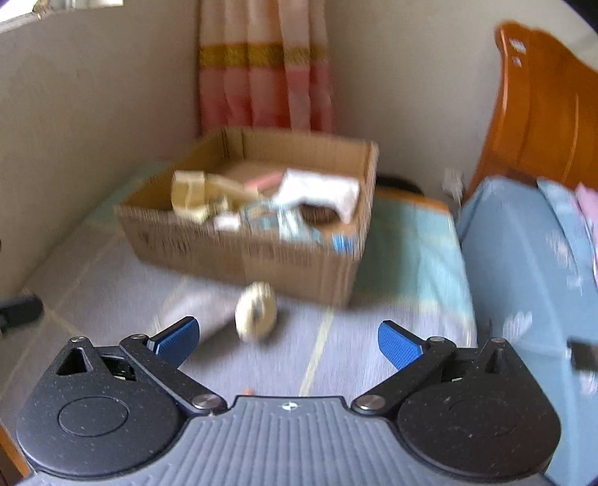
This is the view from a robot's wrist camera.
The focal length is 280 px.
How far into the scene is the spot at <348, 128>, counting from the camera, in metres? about 0.978 m
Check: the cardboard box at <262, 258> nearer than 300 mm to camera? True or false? true
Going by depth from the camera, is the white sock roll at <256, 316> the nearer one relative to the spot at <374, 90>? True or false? true
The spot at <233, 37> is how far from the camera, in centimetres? about 50.6 cm
